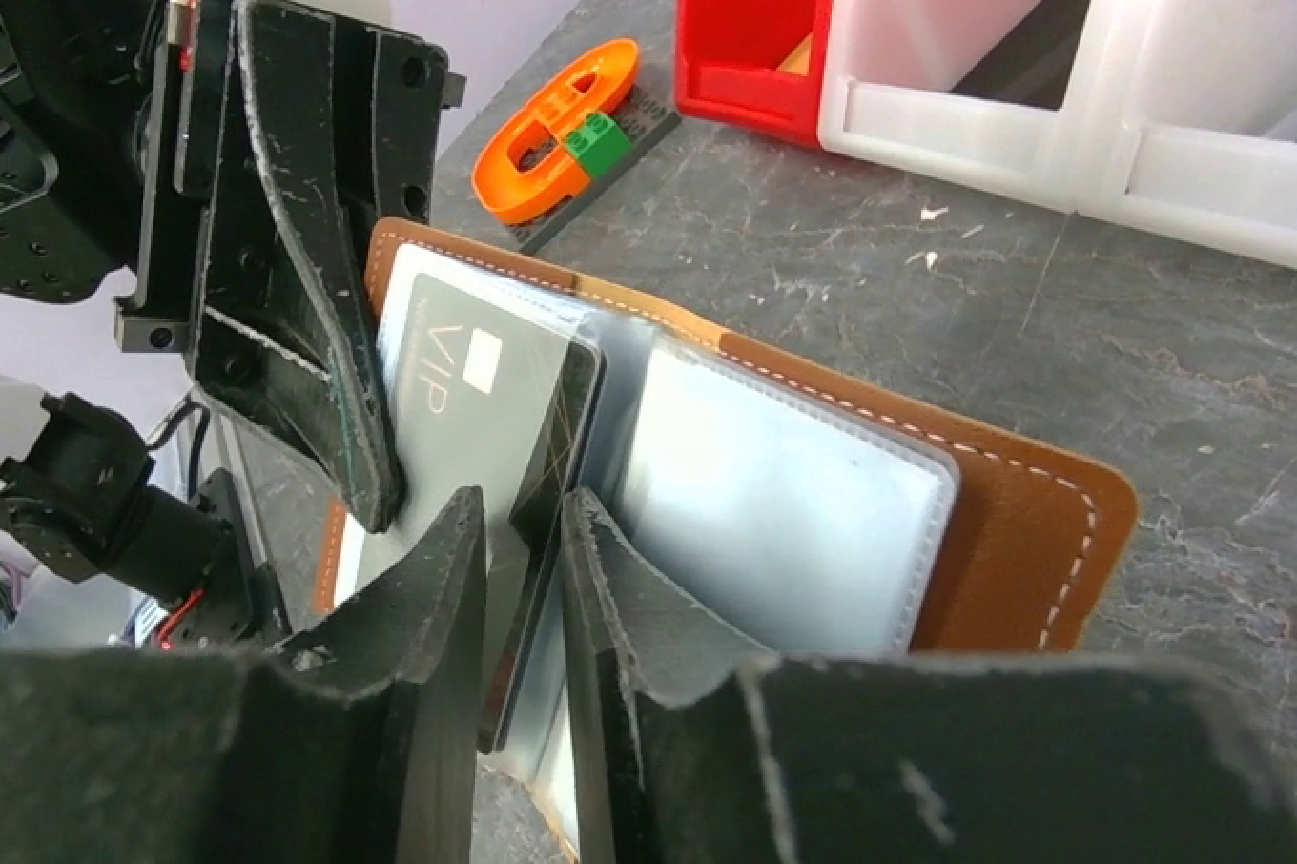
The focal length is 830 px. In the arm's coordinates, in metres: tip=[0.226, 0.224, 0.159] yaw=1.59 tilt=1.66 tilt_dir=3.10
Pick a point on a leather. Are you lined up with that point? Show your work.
Leather: pixel (1042, 521)
Spot straight below the gripper: (521, 501)
Offset right in the image ≈ 0.073 m
Offset up in the image ≈ -0.035 m
Image right, in the arm's axes = (cos(yaw), sin(yaw)) = (cos(1.59), sin(1.59)) = (-0.019, 1.000)
Image up, in the arm's axes = (-sin(yaw), cos(yaw)) = (-1.000, -0.019)
Move = offset right × image right + offset up × image up = 0.073 × (-0.019, 1.000) + (-0.035) × (-1.000, -0.019) = (0.034, 0.074) m
New position = tip + move = (0.226, 0.224) + (0.034, 0.074) = (0.260, 0.298) m
Distance to move = √(0.034² + 0.074²) = 0.081 m
Lined up (within 0.02 m)? 0.081 ≥ 0.02, so no
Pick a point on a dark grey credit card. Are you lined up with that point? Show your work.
Dark grey credit card: pixel (496, 378)
Spot straight below the gripper: (521, 501)
Offset right in the image ≈ 0.004 m
Offset up in the image ≈ 0.020 m
Image right, in the arm's axes = (cos(yaw), sin(yaw)) = (cos(1.59), sin(1.59)) = (-0.019, 1.000)
Image up, in the arm's axes = (-sin(yaw), cos(yaw)) = (-1.000, -0.019)
Move = offset right × image right + offset up × image up = 0.004 × (-0.019, 1.000) + 0.020 × (-1.000, -0.019) = (-0.020, 0.004) m
New position = tip + move = (0.226, 0.224) + (-0.020, 0.004) = (0.206, 0.228) m
Distance to move = √((-0.020)² + 0.004²) = 0.02040 m
Lined up (within 0.02 m)? 0.02040 ≥ 0.02, so no
